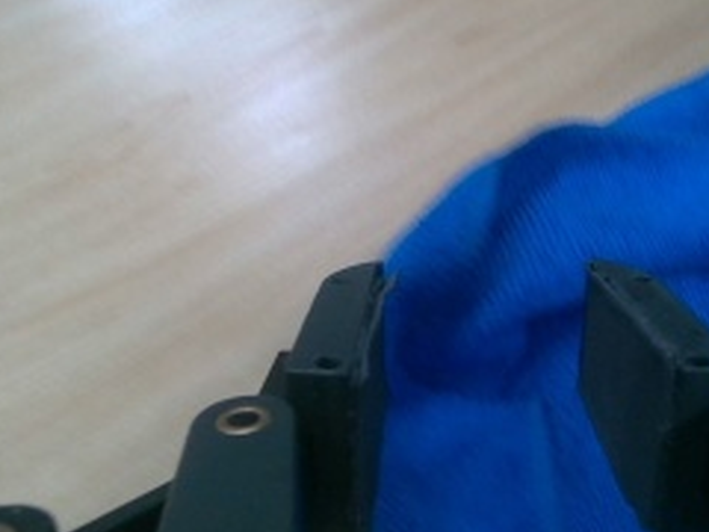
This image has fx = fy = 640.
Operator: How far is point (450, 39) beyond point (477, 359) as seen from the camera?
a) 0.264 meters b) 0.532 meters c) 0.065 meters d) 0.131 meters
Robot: d)
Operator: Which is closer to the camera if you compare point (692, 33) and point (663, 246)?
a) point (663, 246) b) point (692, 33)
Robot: a)
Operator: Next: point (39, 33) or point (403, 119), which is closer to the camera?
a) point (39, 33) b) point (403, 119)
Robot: b)
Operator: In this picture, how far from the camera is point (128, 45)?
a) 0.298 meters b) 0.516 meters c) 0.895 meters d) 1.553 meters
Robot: a)
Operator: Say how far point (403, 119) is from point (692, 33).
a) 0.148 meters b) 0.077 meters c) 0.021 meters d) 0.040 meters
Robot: a)
